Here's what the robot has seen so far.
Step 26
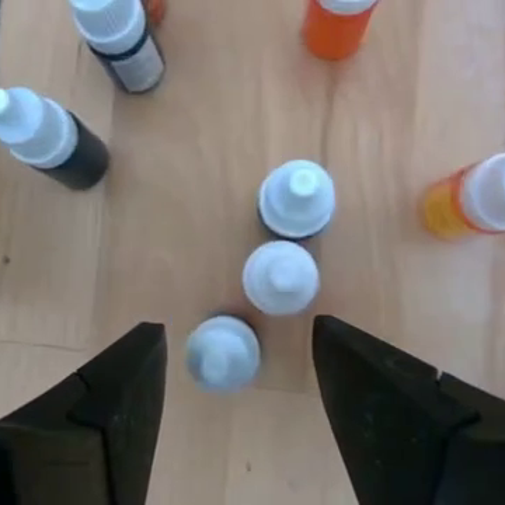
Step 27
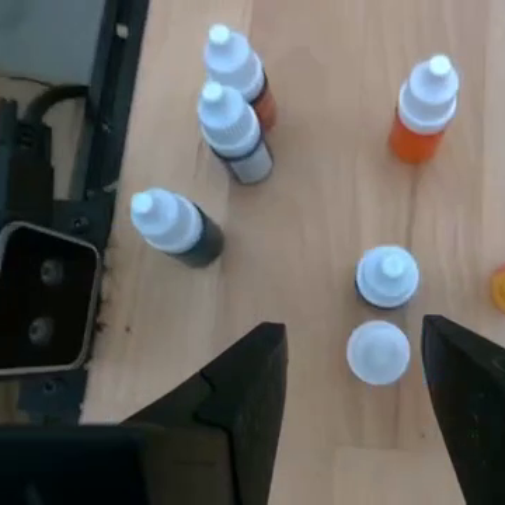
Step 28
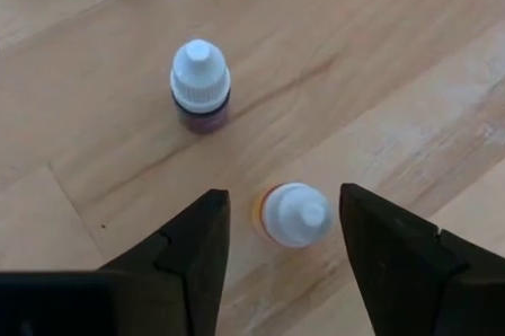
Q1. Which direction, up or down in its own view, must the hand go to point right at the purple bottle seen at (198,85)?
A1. up

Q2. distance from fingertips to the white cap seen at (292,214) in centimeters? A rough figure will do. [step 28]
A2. 2

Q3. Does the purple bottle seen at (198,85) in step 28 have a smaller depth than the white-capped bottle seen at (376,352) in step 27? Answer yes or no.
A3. Yes.

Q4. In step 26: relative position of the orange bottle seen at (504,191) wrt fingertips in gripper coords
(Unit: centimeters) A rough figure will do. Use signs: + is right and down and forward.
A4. (5, -4, 0)

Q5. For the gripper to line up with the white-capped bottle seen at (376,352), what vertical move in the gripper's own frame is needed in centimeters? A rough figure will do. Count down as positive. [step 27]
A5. 1

